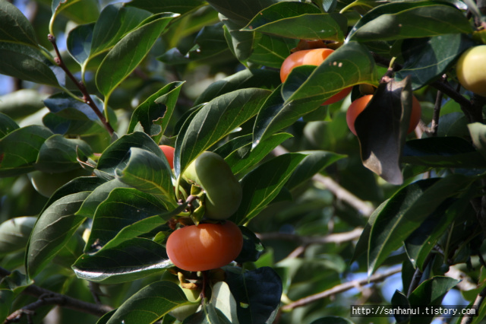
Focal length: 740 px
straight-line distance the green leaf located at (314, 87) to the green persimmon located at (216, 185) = 4.9 in
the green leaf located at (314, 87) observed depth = 22.5 in
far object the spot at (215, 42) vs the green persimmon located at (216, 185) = The spot at (215, 42)
